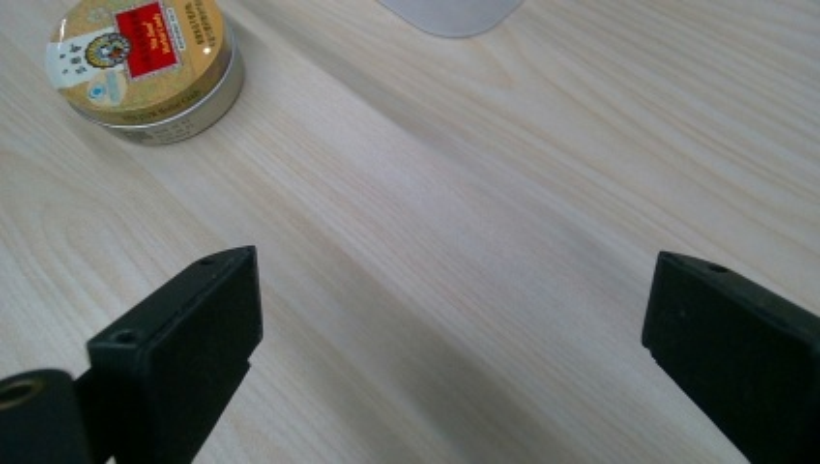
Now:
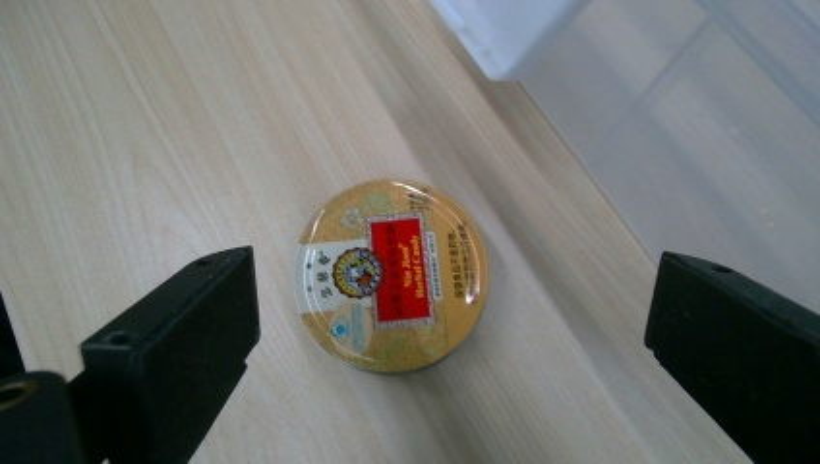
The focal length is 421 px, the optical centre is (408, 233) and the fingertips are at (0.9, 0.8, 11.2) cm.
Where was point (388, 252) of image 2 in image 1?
[134, 30]
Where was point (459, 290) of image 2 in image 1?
[200, 40]
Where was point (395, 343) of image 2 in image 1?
[148, 87]
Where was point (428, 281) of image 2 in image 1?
[172, 40]
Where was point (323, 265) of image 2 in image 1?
[76, 52]
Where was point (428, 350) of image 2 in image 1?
[178, 85]
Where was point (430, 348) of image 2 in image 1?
[180, 83]
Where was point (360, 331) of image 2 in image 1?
[116, 88]
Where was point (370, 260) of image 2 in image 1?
[118, 39]
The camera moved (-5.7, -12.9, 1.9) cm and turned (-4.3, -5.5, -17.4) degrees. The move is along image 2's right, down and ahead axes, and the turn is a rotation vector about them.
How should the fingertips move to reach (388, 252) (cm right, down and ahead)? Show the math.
Same point in image 1: (134, 30)
Lens distortion: small
With the camera's turn undone = (134, 30) rotated by (4.3, 5.5, 17.4) degrees = (253, -67)
Shift in y = -67 − 252 = -319 px
Pixels from centre = -67 − 233 = -300 px
Depth = (focal length × move down − pixels from centre × move ahead) ÷ shift = (421 × (-12.9) − (-300) × 1.9) ÷ (-319) = (-5430.9 − (-570)) ÷ (-319) = -4860.9 ÷ (-319) = 15.2 cm
Right of the camera = (x − centre x) × depth ÷ focal length = (388 − 408) × 15.2 ÷ 421 = -0.7 cm
Down from the camera = (y − centre y) × depth ÷ focal length = (252 − 233) × 15.2 ÷ 421 = 0.7 cm
Offset = (right, down, depth) − fingertips = (-0.7, 0.7, 15.2) − (0.9, 0.8, 11.2) = (-1.6, -0.1, 4.0) cm
Would the fingertips close on that exact spot? no
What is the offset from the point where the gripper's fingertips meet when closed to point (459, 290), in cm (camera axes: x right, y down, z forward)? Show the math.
Same point in image 1: (200, 40)
Lens distortion: small
With the camera's turn undone = (200, 40) rotated by (4.3, 5.5, 17.4) degrees = (311, -40)
Shift in y = -40 − 290 = -330 px
Pixels from centre = -40 − 233 = -273 px
Depth = (focal length × move down − pixels from centre × move ahead) ÷ shift = (421 × (-12.9) − (-273) × 1.9) ÷ (-330) = (-5430.9 − (-518.7)) ÷ (-330) = -4912.2 ÷ (-330) = 14.9 cm
Right of the camera = (x − centre x) × depth ÷ focal length = (459 − 408) × 14.9 ÷ 421 = 1.8 cm
Down from the camera = (y − centre y) × depth ÷ focal length = (290 − 233) × 14.9 ÷ 421 = 2.0 cm
Offset = (right, down, depth) − fingertips = (1.8, 2.0, 14.9) − (0.9, 0.8, 11.2) = (0.9, 1.2, 3.7) cm
Would the fingertips close on that exact spot? no
